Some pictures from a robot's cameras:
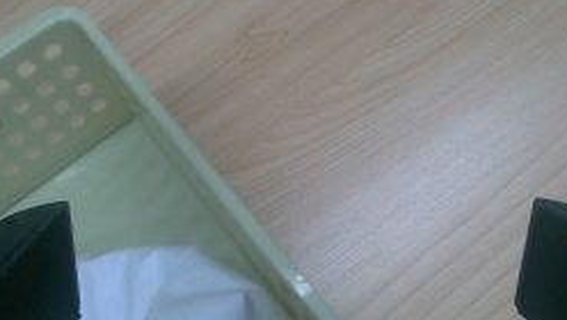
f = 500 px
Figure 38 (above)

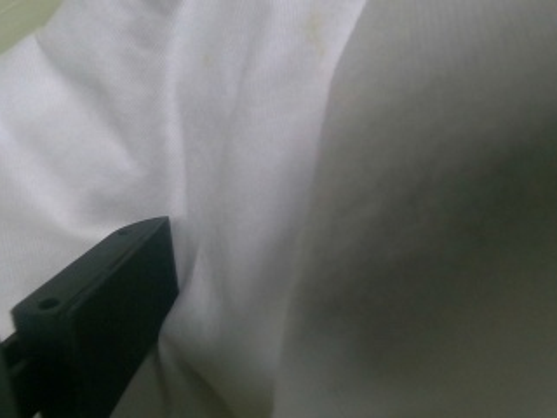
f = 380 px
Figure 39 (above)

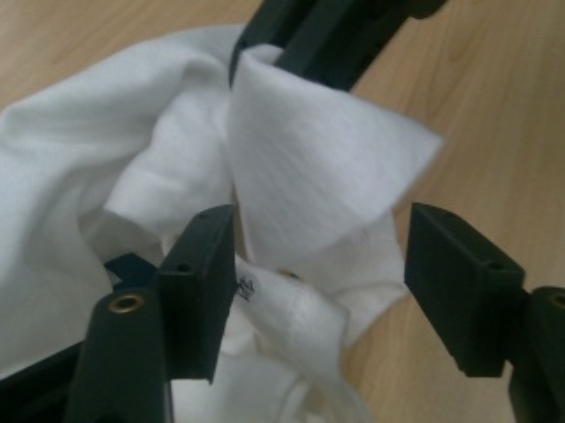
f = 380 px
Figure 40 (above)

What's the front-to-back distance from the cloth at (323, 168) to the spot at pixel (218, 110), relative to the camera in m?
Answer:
Something like 0.020 meters.
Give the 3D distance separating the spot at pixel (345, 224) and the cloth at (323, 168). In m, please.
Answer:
Looks like 0.013 meters.
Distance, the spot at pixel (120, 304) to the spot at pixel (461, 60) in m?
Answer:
About 0.236 meters.
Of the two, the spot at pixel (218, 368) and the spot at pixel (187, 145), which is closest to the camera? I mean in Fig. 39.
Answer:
The closer one is the spot at pixel (218, 368).
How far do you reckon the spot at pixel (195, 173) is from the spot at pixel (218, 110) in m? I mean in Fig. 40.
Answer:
The distance is about 0.018 meters.
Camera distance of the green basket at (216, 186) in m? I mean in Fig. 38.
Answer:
About 0.177 meters.
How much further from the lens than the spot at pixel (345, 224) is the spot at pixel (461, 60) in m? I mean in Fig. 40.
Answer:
About 0.147 meters.
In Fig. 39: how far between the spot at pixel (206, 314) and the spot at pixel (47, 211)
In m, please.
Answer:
It's about 0.073 meters.
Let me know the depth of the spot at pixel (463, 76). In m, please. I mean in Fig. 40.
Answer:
It's 0.221 meters away.
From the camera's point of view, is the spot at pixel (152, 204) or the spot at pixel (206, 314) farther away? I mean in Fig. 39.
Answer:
The spot at pixel (152, 204) is further away.
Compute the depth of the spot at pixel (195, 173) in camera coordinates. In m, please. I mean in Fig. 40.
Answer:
Around 0.095 meters.
